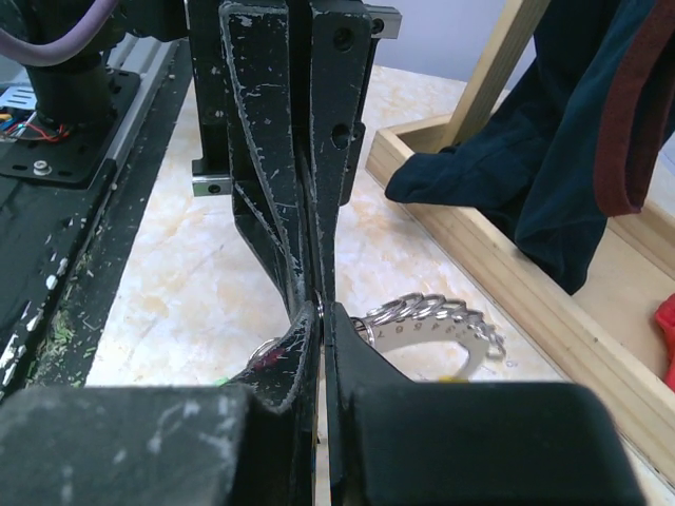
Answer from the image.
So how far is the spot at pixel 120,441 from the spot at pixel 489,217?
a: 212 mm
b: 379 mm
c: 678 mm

b

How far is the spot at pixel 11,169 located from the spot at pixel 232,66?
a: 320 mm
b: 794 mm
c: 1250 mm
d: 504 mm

a

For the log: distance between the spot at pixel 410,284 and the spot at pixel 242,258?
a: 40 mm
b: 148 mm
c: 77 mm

b

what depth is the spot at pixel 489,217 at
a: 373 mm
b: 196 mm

a

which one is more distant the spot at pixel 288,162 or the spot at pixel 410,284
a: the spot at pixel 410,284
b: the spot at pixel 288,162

a

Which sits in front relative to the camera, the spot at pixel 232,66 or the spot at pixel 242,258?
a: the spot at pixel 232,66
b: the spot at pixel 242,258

a

